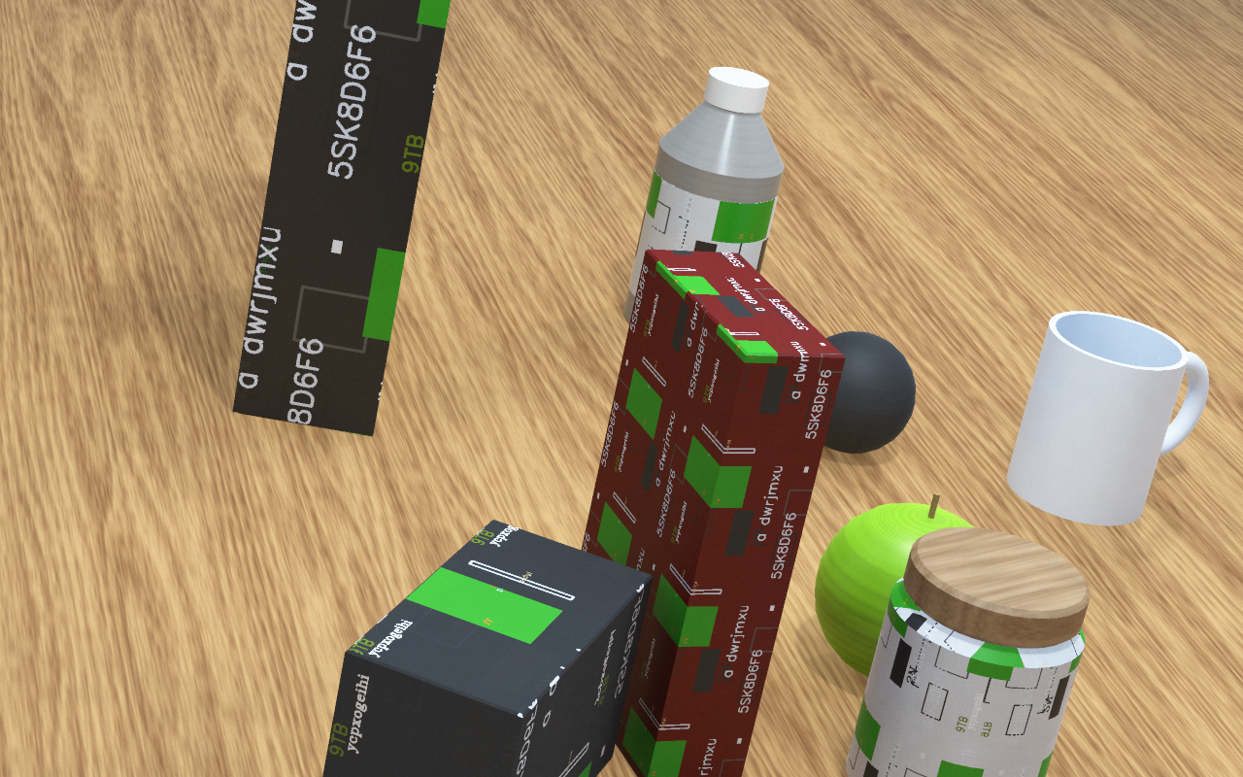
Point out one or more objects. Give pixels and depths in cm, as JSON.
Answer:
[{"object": "bottle", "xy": [714, 178], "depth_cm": 134.3}, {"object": "box", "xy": [708, 497], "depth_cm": 94.4}]

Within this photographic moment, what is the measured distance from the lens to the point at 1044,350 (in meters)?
1.28

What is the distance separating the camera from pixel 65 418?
3.831 feet

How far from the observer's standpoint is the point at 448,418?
1.24 meters

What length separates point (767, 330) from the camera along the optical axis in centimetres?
94.3

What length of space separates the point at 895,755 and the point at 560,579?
0.14 metres

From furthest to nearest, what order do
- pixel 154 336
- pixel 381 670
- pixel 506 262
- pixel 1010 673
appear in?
pixel 506 262 → pixel 154 336 → pixel 1010 673 → pixel 381 670

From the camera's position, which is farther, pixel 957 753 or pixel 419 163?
pixel 419 163

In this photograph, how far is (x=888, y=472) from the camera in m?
1.28

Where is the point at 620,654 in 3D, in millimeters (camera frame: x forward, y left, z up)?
(961, 1, -92)

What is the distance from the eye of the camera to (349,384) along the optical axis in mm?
1200

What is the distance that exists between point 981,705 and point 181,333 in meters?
0.47

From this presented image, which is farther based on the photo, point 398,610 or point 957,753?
point 957,753

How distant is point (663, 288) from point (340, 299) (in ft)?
0.81

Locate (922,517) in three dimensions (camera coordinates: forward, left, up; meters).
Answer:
(1.077, -0.116, -0.050)

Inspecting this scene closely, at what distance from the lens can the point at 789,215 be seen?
1.59 meters

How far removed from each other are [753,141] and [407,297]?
0.19 meters

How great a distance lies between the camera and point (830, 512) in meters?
1.23
